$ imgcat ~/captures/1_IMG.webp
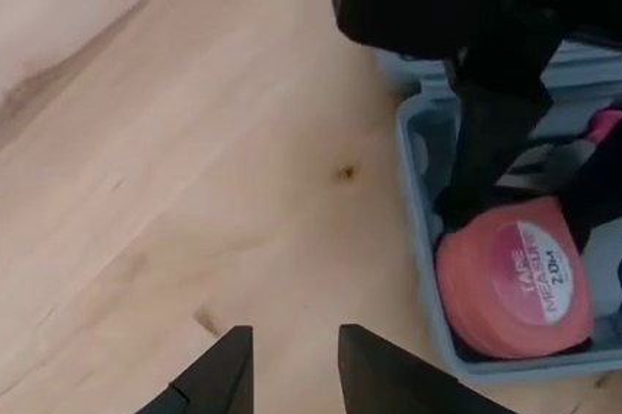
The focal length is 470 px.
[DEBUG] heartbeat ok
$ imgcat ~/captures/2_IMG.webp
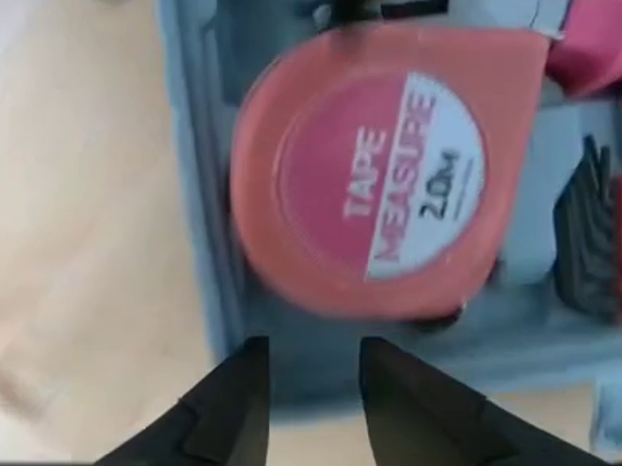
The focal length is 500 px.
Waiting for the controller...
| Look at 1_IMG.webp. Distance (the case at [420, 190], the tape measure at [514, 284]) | 5.6 centimeters |
